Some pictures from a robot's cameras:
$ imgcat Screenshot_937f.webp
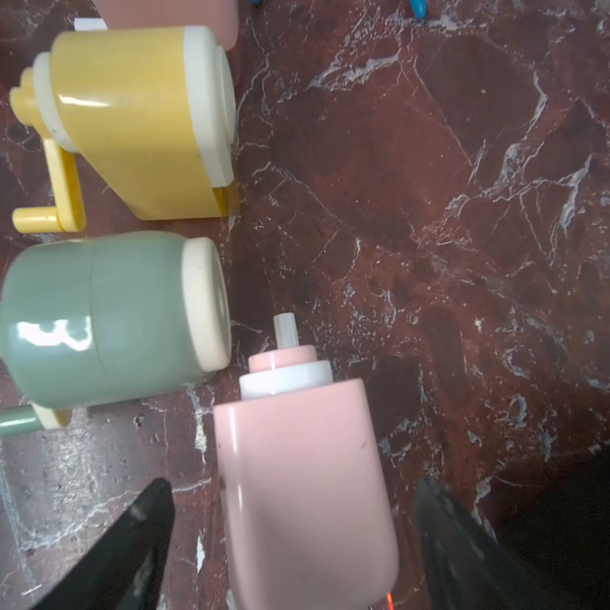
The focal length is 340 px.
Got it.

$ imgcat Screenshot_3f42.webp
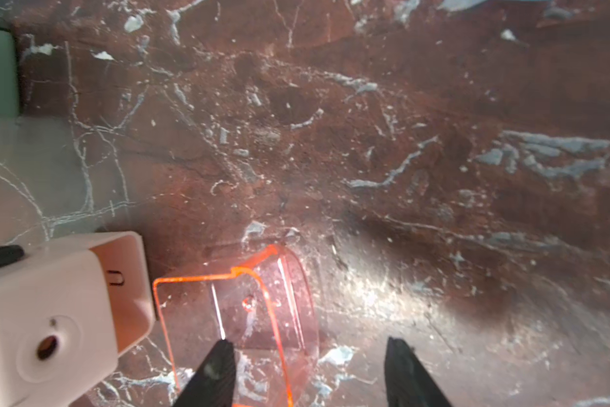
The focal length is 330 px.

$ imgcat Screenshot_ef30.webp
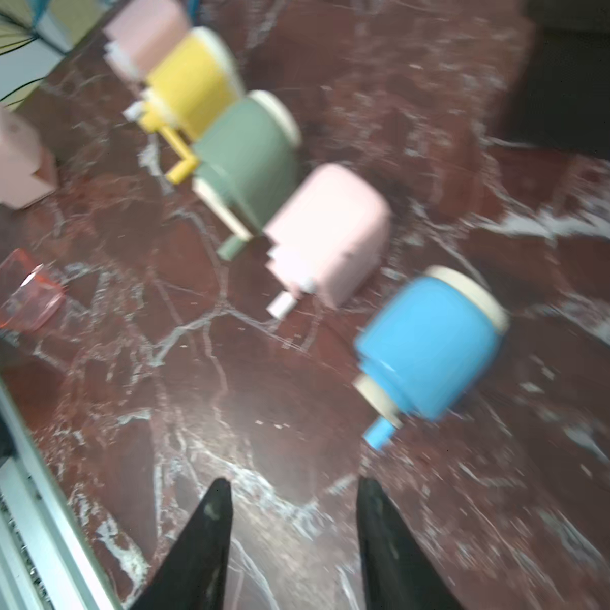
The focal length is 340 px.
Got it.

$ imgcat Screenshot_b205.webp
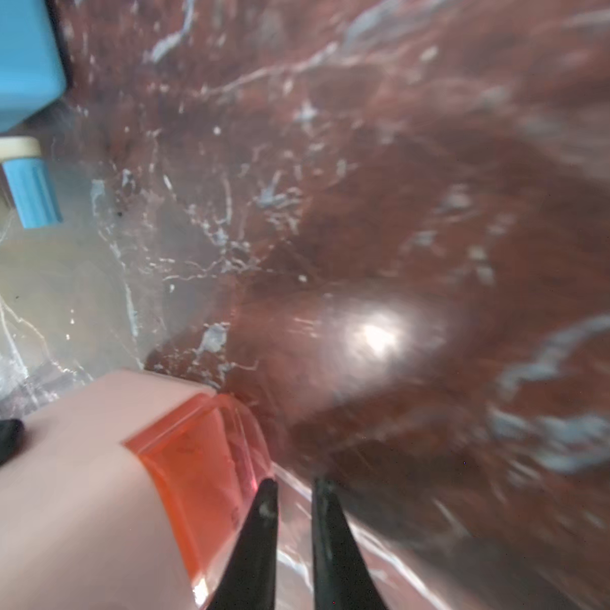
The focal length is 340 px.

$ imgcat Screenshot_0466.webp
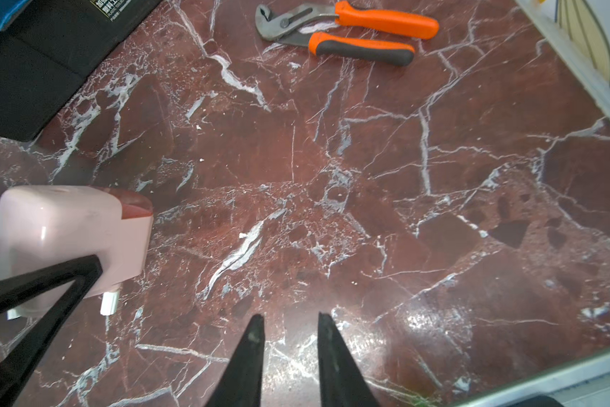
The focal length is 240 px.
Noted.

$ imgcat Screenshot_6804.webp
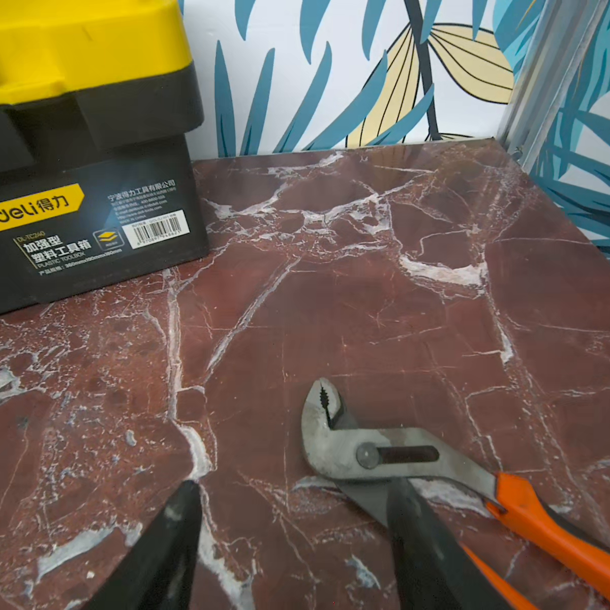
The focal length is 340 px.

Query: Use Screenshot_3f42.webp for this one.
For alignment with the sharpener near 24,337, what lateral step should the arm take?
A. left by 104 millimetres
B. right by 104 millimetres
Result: A
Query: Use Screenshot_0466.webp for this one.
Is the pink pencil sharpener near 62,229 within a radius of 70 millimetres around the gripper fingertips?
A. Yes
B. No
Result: B
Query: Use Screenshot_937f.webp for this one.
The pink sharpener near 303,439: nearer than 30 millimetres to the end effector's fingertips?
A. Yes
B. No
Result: A
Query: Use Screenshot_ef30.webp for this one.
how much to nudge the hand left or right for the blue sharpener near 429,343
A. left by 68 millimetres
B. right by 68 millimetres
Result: B
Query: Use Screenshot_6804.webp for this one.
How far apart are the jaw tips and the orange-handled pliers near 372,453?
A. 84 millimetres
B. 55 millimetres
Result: A
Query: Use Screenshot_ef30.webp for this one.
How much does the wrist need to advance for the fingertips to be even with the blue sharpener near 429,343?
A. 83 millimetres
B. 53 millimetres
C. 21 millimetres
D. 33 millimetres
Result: A
